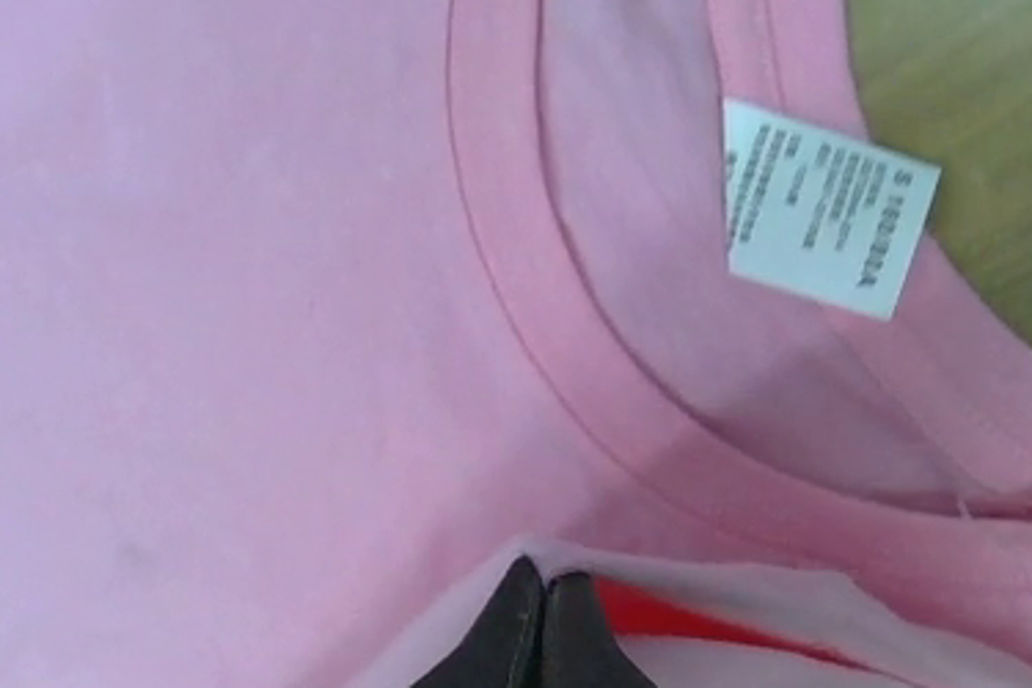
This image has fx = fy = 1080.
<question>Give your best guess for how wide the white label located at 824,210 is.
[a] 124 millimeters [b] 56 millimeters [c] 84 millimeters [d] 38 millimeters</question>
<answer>d</answer>
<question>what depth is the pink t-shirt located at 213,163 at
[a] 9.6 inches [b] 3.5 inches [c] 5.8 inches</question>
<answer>a</answer>
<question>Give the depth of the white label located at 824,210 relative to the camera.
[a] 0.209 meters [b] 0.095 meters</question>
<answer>a</answer>
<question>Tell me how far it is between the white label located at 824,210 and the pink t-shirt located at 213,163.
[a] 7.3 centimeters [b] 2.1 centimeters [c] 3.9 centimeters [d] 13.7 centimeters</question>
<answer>d</answer>
